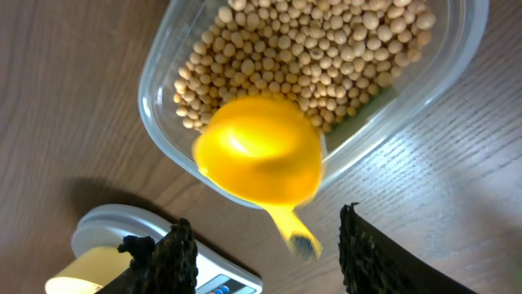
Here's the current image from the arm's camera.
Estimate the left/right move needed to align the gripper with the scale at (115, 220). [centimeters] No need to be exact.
15 centimetres to the left

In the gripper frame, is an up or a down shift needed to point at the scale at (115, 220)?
down

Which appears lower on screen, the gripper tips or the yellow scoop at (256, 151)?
the gripper tips

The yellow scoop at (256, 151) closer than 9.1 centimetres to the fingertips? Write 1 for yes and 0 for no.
1

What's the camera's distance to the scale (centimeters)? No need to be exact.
28 centimetres

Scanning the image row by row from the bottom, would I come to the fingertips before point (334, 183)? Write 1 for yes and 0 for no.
1

